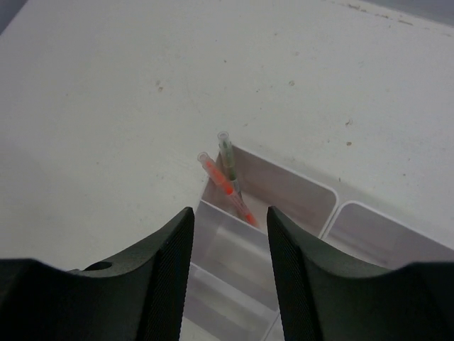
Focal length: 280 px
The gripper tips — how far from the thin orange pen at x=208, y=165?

6.6 centimetres

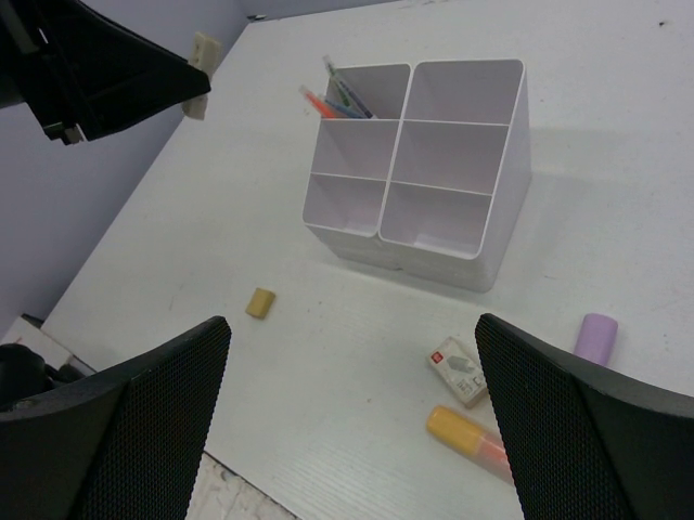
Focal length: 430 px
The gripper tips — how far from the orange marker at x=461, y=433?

22.5 centimetres

